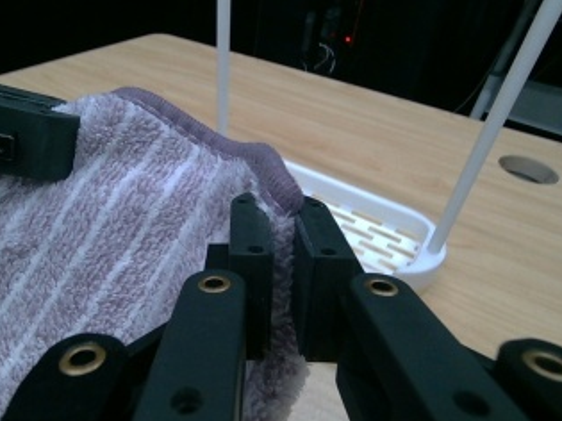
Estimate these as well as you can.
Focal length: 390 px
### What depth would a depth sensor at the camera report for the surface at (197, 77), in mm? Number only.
487

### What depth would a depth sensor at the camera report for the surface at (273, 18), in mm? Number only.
1509

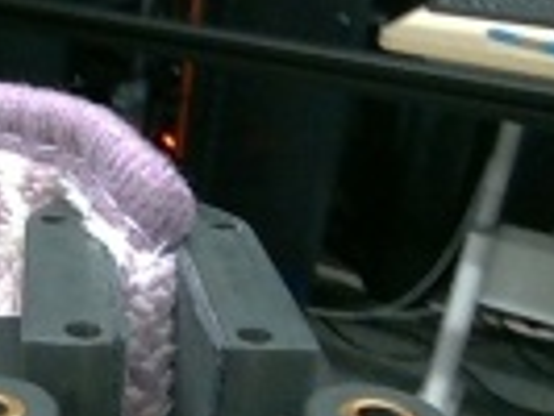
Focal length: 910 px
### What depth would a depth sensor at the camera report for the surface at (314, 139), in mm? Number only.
1555

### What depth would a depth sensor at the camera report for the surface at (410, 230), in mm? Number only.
1991

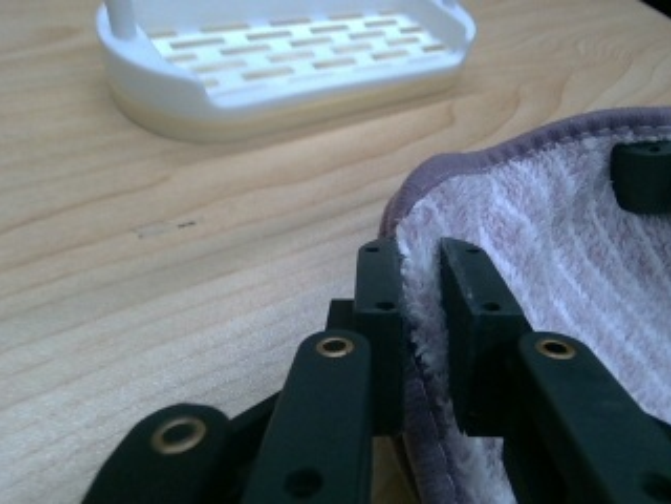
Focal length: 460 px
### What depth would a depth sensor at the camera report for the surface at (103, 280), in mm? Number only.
128

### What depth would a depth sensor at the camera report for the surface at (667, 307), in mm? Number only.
132

